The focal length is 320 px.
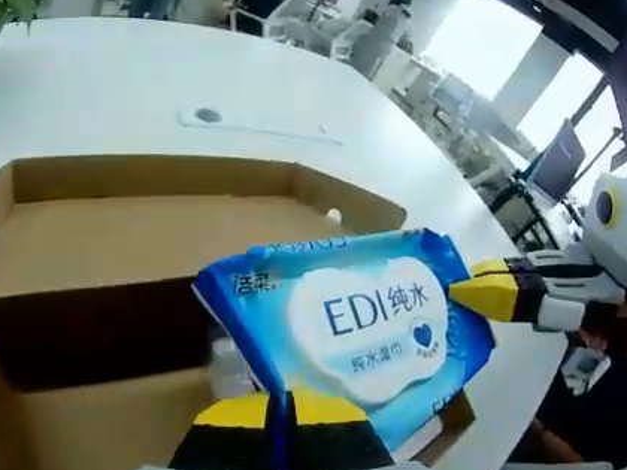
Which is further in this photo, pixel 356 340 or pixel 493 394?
pixel 493 394

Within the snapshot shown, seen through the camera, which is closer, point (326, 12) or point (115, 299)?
point (115, 299)

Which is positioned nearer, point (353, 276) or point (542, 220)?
point (353, 276)

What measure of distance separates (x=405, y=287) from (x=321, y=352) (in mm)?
71

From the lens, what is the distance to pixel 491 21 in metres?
3.654

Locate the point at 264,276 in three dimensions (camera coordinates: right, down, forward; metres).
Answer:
(-0.021, 0.018, 0.138)

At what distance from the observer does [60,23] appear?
47.6cm

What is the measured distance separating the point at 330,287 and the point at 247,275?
0.042 meters

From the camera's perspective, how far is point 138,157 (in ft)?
0.795

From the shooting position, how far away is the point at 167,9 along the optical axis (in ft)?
6.510

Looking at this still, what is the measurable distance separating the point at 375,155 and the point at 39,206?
1.804 feet

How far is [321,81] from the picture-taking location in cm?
78.4

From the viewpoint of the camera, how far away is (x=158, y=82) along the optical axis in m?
0.440

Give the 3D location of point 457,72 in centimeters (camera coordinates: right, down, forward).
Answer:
(242.1, -267.4, 431.5)

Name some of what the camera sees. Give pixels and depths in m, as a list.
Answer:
- open cardboard shoe box (76,329): 0.134 m

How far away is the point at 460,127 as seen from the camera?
400.7cm

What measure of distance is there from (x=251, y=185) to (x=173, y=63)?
0.400 metres

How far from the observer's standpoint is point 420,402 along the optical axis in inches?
5.60
